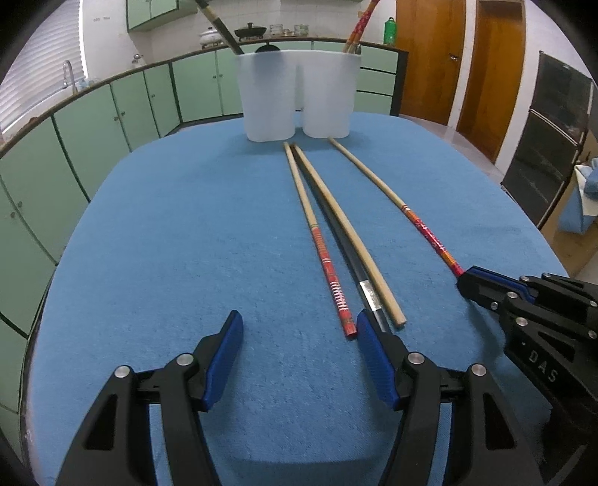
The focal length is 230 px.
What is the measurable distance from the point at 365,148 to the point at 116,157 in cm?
156.5

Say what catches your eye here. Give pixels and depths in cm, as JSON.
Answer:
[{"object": "white two-part holder", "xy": [269, 97], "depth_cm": 21.7}, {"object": "round table", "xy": [168, 243], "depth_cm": 15.8}]

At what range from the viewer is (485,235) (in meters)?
0.165

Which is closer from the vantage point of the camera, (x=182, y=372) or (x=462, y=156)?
(x=182, y=372)

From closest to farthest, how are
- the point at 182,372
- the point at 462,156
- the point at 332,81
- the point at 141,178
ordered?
the point at 182,372 < the point at 332,81 < the point at 141,178 < the point at 462,156

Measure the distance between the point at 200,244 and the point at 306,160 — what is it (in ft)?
0.445

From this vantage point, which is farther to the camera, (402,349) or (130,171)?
(130,171)

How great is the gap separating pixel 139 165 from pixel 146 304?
247 millimetres

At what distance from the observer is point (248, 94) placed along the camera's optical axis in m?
0.213

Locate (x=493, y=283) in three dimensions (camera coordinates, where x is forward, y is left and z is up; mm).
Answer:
(103, -119, -18)

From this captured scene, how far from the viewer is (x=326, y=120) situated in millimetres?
252

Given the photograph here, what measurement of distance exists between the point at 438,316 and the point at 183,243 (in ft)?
0.603

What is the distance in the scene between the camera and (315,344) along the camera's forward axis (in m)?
0.113

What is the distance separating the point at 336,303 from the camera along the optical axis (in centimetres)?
12.7

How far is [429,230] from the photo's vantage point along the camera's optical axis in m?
0.161

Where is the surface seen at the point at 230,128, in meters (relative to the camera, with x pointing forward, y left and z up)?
(0.312, 0.108, 0.199)

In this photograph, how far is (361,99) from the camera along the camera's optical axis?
1.634 metres

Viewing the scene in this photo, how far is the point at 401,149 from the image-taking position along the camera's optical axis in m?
0.265
